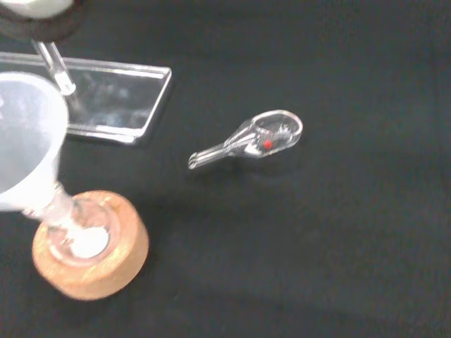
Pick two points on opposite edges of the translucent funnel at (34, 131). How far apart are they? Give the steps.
Actual size ≈ 7.4 cm
Endpoints: (34, 74), (34, 208)
Apparent size = 208 - 74 = 134 px
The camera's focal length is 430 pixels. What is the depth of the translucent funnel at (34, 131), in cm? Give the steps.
Distance = focal length * actual size / apparent size = 430 * 7.4 / 134 = 23.7 cm
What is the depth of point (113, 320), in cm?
31.0
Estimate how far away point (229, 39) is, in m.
0.488
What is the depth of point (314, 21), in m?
0.492
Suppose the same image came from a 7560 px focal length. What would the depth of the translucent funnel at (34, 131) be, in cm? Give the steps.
Distance = focal length * actual size / apparent size = 7560 * 7.4 / 134 = 417.5 cm
